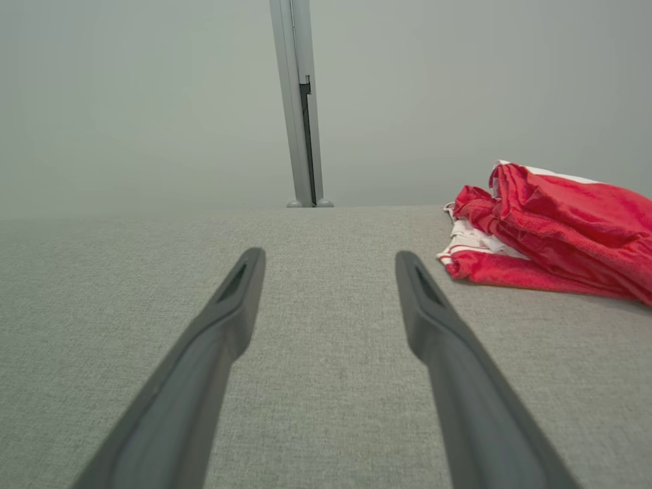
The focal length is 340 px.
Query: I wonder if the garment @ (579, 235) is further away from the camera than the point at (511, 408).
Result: yes
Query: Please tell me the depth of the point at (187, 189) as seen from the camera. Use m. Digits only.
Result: 0.780
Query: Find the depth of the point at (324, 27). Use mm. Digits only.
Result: 585
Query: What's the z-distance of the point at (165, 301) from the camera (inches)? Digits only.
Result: 11.6
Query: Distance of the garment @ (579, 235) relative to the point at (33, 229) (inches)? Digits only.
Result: 25.7
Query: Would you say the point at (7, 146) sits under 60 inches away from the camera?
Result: yes
